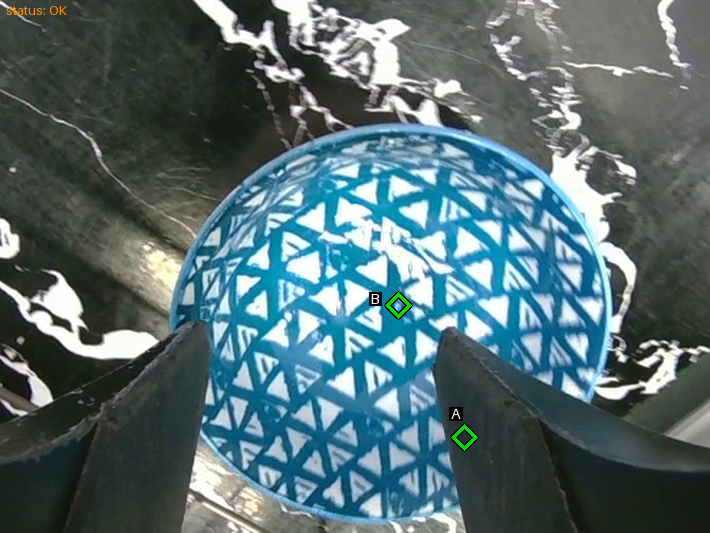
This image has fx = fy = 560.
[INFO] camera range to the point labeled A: 11.7 cm.
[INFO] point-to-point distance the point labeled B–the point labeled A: 7.2 cm.
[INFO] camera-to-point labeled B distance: 18.6 cm.
